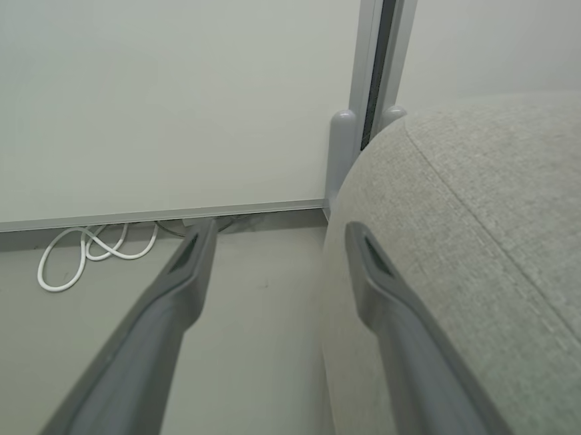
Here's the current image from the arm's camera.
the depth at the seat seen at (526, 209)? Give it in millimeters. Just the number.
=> 129
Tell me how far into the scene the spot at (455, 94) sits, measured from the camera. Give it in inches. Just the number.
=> 20
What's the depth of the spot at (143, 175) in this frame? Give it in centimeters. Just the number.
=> 50
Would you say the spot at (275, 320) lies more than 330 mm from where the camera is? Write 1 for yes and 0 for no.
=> 1
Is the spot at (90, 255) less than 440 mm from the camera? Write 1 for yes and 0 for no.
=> 0
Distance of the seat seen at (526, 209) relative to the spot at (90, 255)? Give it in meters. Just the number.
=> 0.63
